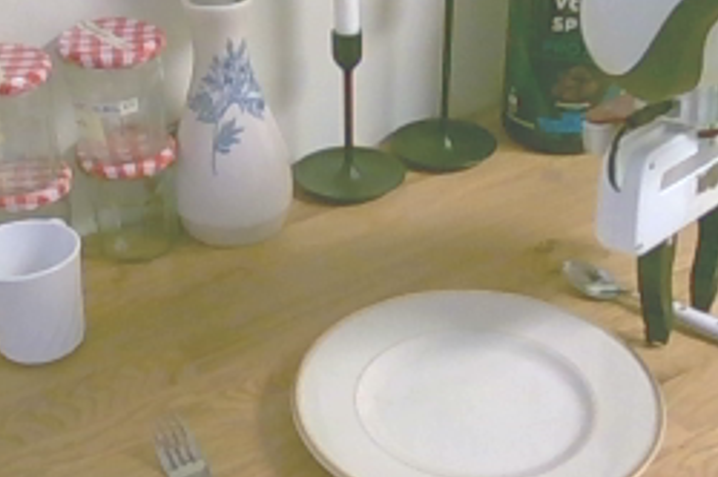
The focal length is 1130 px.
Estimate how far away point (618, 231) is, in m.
0.770
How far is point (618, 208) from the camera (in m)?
0.763
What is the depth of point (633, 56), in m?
0.635
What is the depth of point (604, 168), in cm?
76.4
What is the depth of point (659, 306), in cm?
84.1
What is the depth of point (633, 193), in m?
0.752
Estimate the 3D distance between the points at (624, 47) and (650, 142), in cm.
13.0
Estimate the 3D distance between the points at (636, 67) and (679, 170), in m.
0.165
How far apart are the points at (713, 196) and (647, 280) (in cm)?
7.6
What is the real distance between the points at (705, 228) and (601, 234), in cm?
14.1
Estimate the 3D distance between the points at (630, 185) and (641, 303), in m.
0.129
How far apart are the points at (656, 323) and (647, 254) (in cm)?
6.2
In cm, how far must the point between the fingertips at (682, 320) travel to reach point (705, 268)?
4.5
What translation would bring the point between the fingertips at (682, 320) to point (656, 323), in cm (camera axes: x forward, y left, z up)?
-3.5, 3.0, -0.3
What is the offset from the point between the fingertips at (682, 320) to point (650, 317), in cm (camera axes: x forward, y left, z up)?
-3.4, 3.5, 0.1
